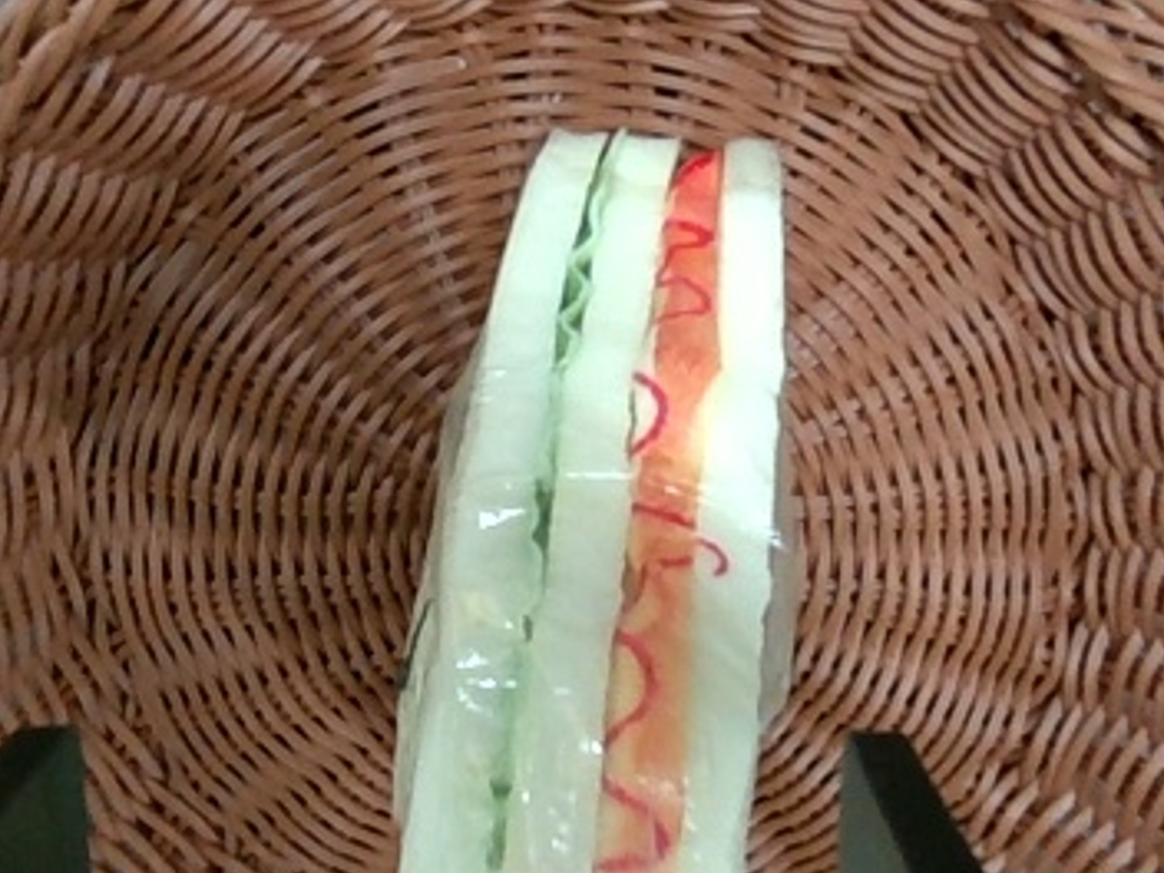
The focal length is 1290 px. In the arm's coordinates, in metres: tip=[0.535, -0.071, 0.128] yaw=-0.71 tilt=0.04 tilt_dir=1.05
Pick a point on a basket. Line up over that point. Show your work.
Basket: pixel (157, 299)
Spot straight below the gripper: (485, 681)
Gap right in the picture ≈ -0.075 m
Gap up in the picture ≈ 0.048 m
Picture right, in the arm's axes = (cos(yaw), sin(yaw)) = (cos(-0.71), sin(-0.71)) = (0.758, -0.652)
Picture up, in the arm's axes = (-sin(yaw), cos(yaw)) = (0.652, 0.758)
Move = gap right · picture right + gap up · picture up = -0.075 · (0.758, -0.652) + 0.048 · (0.652, 0.758) = (-0.026, 0.085) m
Target = tip + move = (0.535, -0.071) + (-0.026, 0.085) = (0.509, 0.014) m
Distance to move = √((-0.026)² + 0.085²) = 0.089 m
Lined up before moving (within 0.02 m)? 0.089 ≥ 0.02, so no
